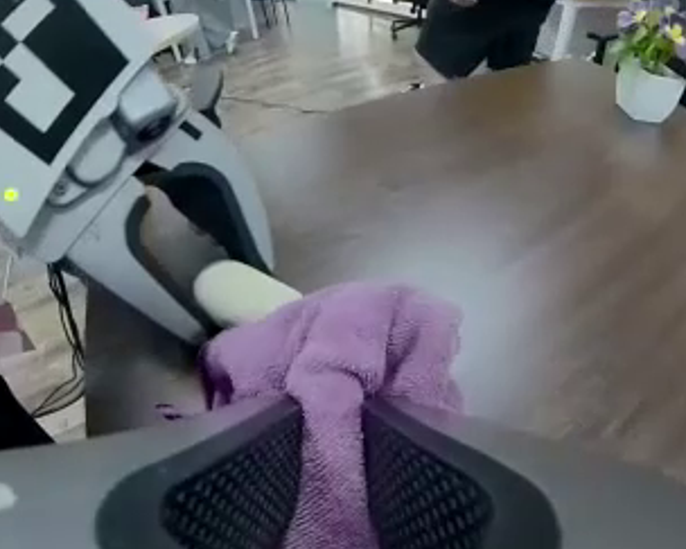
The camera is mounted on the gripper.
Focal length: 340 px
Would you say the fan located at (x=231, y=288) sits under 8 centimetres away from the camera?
No
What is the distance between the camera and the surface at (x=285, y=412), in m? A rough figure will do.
About 0.09 metres.
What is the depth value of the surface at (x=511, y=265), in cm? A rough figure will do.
Depth: 22 centimetres.
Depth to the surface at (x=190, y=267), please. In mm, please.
Somewhere near 241 millimetres.
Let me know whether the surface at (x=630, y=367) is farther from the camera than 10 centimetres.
Yes
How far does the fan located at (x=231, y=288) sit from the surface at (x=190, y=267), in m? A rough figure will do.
It's about 0.08 metres.
